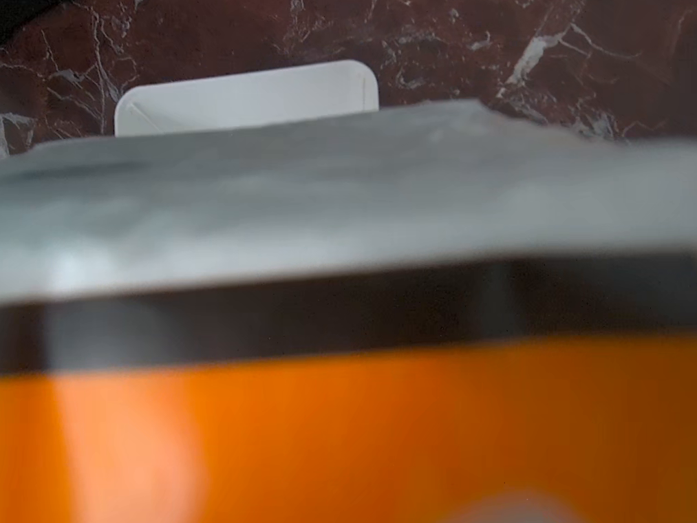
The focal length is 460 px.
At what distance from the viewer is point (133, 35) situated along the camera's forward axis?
32.8 centimetres

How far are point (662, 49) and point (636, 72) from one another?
0.020m

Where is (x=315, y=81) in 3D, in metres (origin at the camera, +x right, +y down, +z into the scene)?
(-0.017, -0.079, 0.221)

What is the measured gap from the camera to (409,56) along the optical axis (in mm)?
319

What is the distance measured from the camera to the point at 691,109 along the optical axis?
1.018 feet

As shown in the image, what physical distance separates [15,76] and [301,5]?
0.221 m

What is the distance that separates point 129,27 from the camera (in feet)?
1.080

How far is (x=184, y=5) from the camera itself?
32.9 centimetres

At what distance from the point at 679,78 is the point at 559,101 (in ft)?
0.227

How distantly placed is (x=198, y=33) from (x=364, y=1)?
0.118 m

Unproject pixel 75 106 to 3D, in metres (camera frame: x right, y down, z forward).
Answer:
(-0.203, -0.107, 0.324)

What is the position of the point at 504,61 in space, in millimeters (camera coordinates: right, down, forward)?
(97, -119, 317)

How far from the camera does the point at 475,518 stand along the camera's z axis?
89 millimetres

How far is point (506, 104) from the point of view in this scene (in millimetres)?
314

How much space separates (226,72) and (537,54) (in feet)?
0.672

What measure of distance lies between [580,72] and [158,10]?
0.948 feet

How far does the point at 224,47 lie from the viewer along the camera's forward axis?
325 millimetres

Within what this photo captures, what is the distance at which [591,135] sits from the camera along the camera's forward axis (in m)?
0.310
